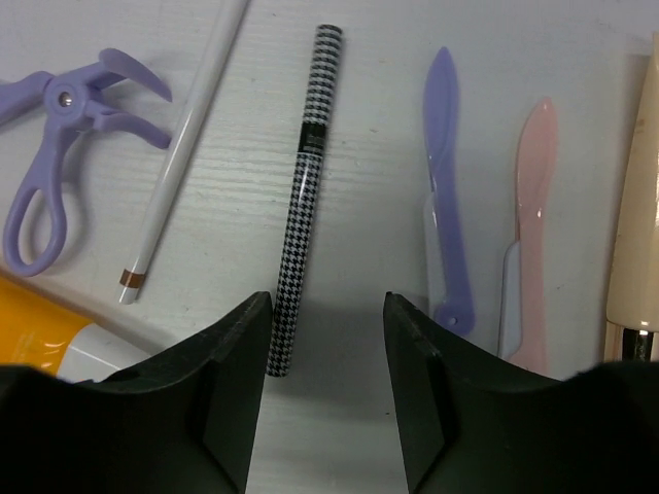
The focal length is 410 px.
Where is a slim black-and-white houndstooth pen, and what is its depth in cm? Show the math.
Location: (305, 196)
Edges: (277, 377), (331, 25)
Size in the image = sqrt((331 - 277)**2 + (377 - 25)**2) = 356 px
Real size ~ 13.2 cm
Distance = focal length * real size / size in the image = 410 * 13.2 / 356 = 15.2 cm
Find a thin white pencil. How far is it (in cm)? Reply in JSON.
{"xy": [185, 144], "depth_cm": 15.2}
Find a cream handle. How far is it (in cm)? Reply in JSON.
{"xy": [633, 206], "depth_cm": 13.7}
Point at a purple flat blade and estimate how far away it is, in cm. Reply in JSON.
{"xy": [445, 186], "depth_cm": 14.7}
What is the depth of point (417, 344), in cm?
9.3
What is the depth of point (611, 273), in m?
0.146
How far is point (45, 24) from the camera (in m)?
0.153
